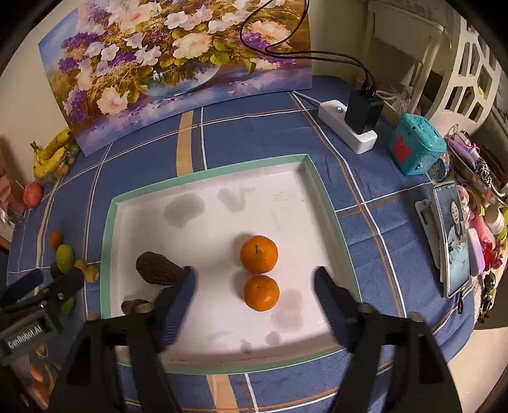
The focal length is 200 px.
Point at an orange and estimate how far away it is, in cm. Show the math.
Pixel: (262, 293)
Opposite edges: (243, 296), (279, 289)
Size in the image = √((279 − 243)² + (296 − 289)²) = 37 px
True size ≈ 3.4 cm
Depth = focal length × true size ÷ size in the image = 200 × 3.4 ÷ 37 = 18.4 cm
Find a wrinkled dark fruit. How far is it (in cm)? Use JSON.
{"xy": [154, 267], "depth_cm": 18.8}
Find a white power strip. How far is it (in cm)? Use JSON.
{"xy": [332, 111], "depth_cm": 28.5}
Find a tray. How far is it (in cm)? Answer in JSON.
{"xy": [196, 220], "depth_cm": 24.1}
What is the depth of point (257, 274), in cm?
20.6
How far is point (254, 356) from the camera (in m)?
0.167
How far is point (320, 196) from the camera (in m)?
0.226
